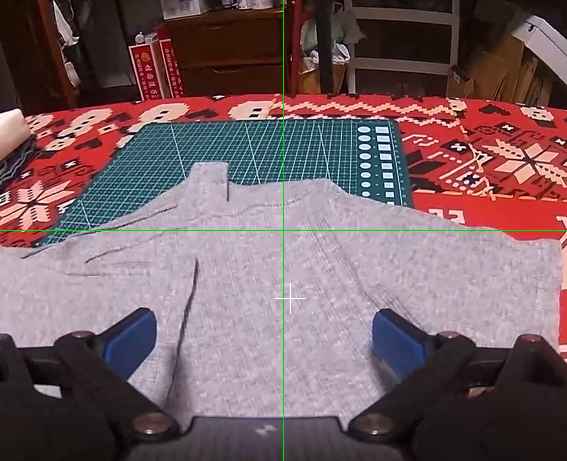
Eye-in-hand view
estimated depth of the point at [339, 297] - 206 mm
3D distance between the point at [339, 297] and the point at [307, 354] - 39 mm
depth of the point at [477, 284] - 206 mm
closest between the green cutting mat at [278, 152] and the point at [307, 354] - the point at [307, 354]
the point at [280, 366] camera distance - 179 mm
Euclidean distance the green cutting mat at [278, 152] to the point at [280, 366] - 228 mm
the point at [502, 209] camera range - 265 mm
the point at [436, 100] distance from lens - 431 mm
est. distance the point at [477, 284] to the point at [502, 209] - 96 mm
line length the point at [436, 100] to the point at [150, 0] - 1800 mm
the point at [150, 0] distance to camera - 1620 mm
